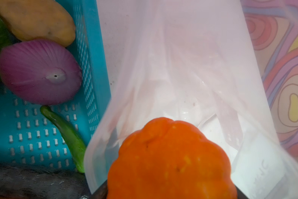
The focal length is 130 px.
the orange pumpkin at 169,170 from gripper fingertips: 4.0 centimetres
